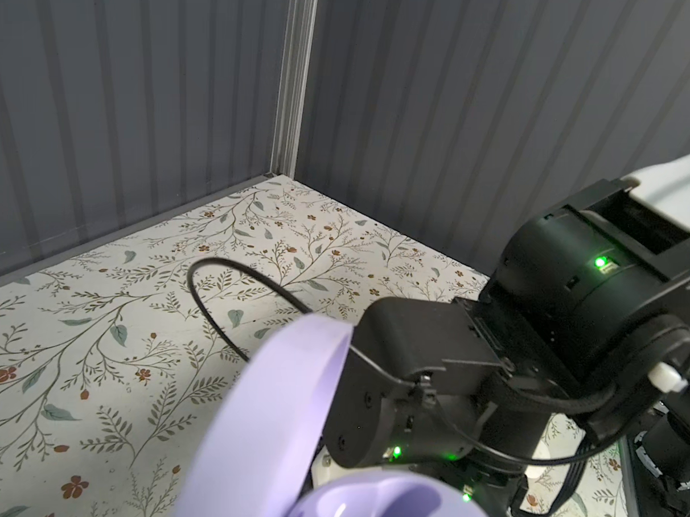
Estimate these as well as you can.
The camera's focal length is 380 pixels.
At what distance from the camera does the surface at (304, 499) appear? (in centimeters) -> 7.1 cm.
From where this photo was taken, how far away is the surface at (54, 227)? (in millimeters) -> Roughly 526 mm.
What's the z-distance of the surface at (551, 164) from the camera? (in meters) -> 0.645 m from the camera.
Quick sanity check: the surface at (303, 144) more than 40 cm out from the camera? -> yep
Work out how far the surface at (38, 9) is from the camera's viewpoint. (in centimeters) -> Looks like 43.1 cm.
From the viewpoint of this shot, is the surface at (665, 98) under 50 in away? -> yep
